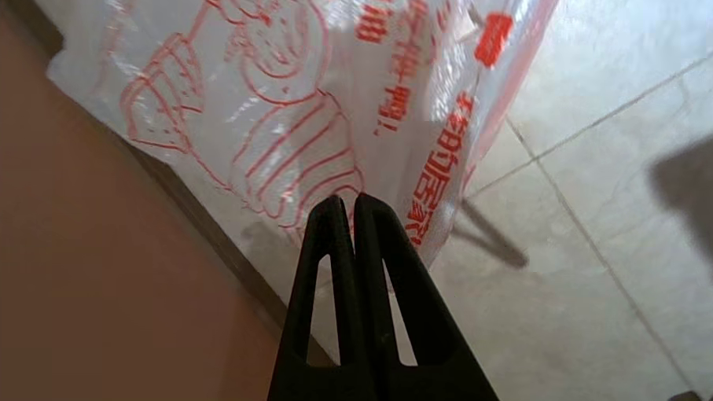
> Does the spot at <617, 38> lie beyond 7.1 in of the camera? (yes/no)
Yes.
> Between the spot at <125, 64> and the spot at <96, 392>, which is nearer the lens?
The spot at <96, 392>.
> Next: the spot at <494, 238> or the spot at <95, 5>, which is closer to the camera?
The spot at <95, 5>.
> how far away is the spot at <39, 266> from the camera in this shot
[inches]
13.8 in.
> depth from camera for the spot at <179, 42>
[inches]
16.3 in.
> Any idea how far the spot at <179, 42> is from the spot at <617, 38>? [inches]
13.7 in.
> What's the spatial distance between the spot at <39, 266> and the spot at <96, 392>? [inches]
4.0 in.
